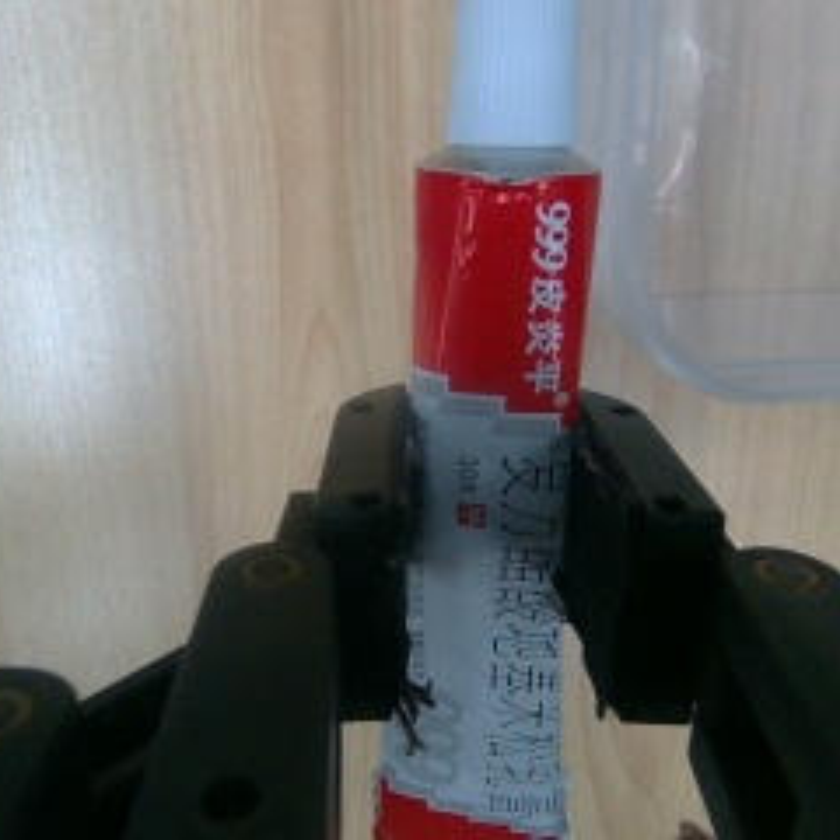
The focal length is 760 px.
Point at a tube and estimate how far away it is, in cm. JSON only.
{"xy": [505, 187], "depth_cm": 8.2}
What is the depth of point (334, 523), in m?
0.076
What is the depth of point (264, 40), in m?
0.212
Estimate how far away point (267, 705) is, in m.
0.056
